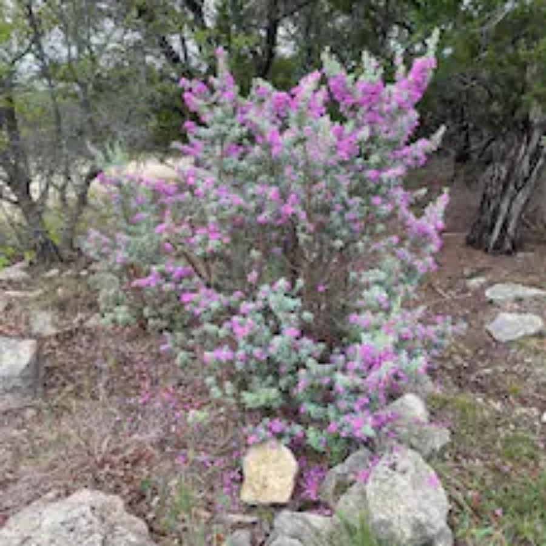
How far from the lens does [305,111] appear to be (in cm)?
221

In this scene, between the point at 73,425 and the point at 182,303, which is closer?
the point at 73,425

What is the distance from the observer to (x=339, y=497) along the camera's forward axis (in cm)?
209

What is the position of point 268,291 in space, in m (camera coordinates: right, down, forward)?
(-0.02, 0.08, 2.24)

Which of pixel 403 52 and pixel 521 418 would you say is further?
pixel 403 52

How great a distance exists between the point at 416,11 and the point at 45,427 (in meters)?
4.85

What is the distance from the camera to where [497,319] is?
11.7ft

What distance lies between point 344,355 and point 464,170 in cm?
557

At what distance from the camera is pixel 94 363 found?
10.9 feet

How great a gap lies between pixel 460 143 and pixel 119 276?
545 cm

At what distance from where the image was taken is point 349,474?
2131 mm

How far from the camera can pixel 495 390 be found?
9.48 feet

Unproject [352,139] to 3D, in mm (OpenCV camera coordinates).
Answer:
(372, -625, 2305)

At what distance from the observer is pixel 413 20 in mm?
5234

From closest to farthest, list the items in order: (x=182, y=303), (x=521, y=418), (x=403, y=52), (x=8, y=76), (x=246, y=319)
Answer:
(x=246, y=319)
(x=521, y=418)
(x=182, y=303)
(x=8, y=76)
(x=403, y=52)

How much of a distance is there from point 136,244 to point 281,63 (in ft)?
14.9

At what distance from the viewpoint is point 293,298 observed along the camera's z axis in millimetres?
2676

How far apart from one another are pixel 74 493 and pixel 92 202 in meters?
3.48

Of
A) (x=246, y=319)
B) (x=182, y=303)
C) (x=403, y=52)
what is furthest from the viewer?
(x=403, y=52)

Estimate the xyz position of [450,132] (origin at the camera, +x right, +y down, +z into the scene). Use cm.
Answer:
(243, -192, 676)

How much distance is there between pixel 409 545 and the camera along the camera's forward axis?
70.6 inches

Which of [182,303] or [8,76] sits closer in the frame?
[182,303]

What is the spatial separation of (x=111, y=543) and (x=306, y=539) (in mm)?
753
